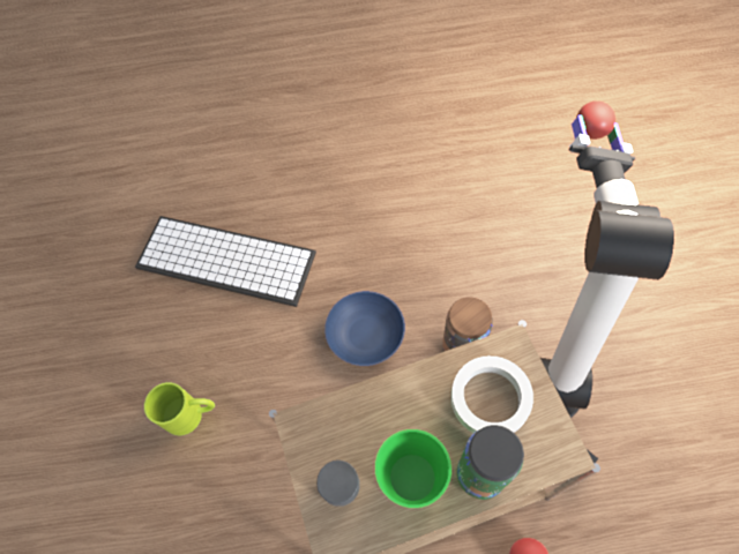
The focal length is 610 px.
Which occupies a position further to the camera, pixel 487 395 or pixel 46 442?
pixel 46 442

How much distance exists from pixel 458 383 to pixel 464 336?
23.7cm

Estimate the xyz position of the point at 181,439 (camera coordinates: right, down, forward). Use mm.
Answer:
(-345, 298, 1129)

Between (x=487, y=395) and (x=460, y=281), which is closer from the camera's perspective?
(x=487, y=395)

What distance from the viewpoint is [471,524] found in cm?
103.1

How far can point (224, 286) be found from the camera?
1.250m

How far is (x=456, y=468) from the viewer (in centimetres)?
79.2

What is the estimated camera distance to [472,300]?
3.510 ft

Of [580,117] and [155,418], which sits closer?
[580,117]

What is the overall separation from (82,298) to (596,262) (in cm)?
101.9

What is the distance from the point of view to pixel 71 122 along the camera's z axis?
1.487 meters

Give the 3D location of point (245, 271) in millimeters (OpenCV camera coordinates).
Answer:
(-255, -11, 1260)

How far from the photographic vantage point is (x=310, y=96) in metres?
1.485

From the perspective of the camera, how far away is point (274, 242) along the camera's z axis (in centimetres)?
129.0

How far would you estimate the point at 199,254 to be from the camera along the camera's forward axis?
4.211 ft

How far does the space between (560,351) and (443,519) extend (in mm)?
331

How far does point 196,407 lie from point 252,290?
0.257 meters
